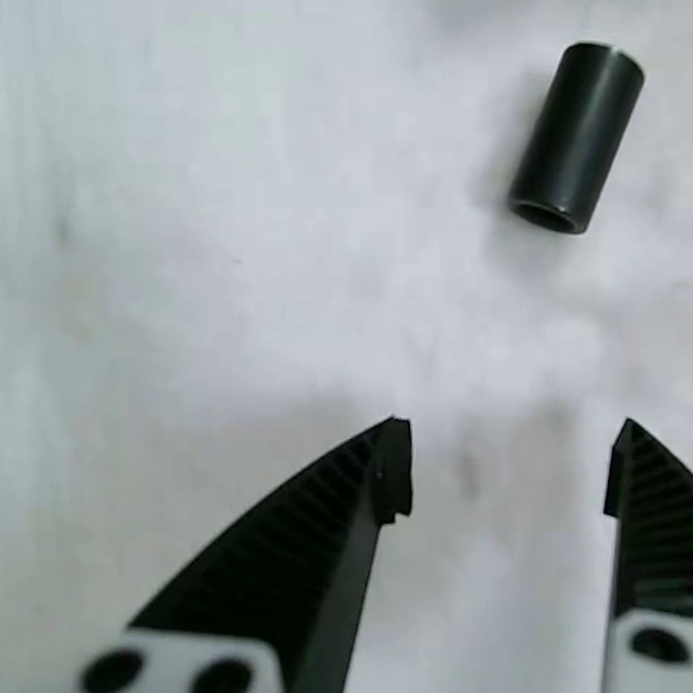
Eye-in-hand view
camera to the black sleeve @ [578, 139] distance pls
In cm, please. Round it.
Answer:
About 13cm.
